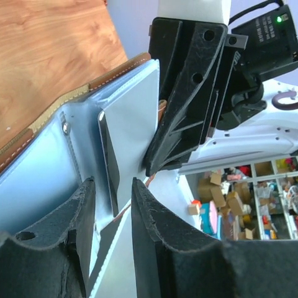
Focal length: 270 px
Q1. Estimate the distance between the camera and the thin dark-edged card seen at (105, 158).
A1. The depth is 5.6in.

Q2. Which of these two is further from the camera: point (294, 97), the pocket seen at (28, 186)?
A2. Farther: point (294, 97)

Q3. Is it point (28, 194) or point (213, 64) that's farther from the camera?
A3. Point (213, 64) is more distant.

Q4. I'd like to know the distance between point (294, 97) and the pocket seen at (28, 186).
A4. 15.7in or so.

